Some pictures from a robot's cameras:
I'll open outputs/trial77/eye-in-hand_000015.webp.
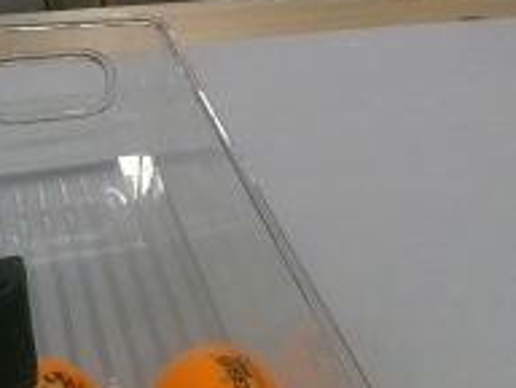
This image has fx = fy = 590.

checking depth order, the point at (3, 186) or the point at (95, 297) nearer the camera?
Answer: the point at (95, 297)
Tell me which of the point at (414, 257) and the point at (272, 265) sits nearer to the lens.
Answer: the point at (272, 265)
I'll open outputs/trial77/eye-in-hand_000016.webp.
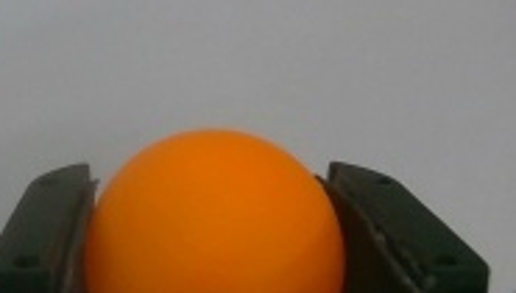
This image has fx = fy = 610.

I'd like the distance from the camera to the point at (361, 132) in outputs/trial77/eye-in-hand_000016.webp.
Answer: 10.7 in
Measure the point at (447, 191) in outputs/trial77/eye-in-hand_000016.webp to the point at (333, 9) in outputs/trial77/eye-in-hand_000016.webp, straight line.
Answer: 4.1 in
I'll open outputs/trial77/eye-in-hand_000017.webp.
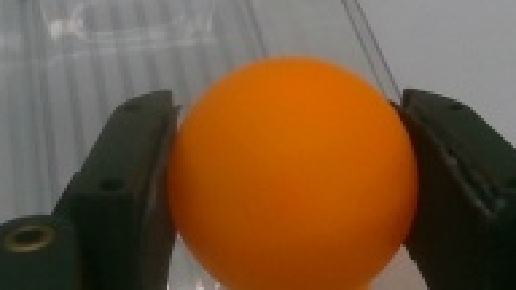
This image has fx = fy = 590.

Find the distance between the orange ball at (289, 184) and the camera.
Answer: 3.0 in
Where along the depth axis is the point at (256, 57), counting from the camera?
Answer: 9.2 in
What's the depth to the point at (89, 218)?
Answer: 2.9 in
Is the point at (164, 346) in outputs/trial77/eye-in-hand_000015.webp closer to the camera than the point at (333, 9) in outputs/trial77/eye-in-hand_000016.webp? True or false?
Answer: true
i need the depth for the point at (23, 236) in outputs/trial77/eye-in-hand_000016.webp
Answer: 3.0 in
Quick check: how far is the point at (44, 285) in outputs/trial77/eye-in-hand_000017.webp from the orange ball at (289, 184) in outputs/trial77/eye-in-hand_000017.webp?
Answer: 1.2 in
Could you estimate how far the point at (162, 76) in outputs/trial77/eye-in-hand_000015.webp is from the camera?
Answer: 10.0 in
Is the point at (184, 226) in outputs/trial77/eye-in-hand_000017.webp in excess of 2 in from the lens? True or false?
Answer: true
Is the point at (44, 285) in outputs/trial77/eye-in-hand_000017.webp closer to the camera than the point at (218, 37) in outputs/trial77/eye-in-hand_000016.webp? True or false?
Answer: true
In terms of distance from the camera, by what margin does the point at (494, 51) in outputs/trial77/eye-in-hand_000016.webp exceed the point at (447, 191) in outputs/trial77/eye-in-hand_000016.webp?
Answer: 2.5 in
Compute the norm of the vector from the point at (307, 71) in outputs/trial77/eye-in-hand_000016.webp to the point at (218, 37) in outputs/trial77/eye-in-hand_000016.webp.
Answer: 1.7 in
